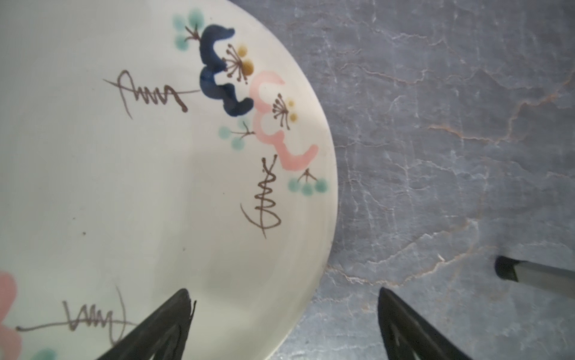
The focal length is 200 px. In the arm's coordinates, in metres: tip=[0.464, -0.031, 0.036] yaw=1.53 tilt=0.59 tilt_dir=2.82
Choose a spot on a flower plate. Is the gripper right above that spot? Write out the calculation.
Flower plate: at (154, 170)
Going straight down, the gripper lands at: (278, 286)
Error right in the image ≈ -0.066 m
Error up in the image ≈ 0.058 m
Image right, in the arm's axes = (cos(yaw), sin(yaw)) = (cos(1.53), sin(1.53)) = (0.041, 0.999)
Image up, in the arm's axes = (-sin(yaw), cos(yaw)) = (-0.999, 0.041)
Move = error right × image right + error up × image up = -0.066 × (0.041, 0.999) + 0.058 × (-0.999, 0.041) = (-0.061, -0.064) m
New position = tip + move = (0.464, -0.031) + (-0.061, -0.064) = (0.403, -0.095) m
Distance to move = √((-0.061)² + (-0.064)²) = 0.088 m
Lined up (within 0.02 m)? 0.088 ≥ 0.02, so no
